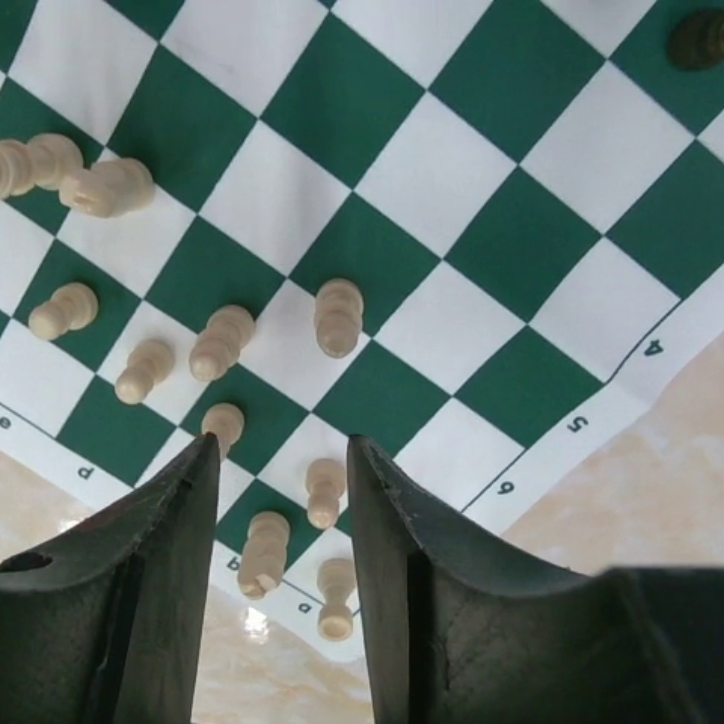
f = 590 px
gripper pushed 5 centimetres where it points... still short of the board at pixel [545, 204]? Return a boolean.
true
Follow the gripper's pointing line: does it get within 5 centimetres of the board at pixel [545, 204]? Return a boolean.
false
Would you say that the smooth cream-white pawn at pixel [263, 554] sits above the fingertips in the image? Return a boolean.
False.
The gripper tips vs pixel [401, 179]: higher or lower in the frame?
In the frame, the gripper tips appear lower than pixel [401, 179].
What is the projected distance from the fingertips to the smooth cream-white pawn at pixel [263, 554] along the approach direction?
It's 0.8 centimetres.
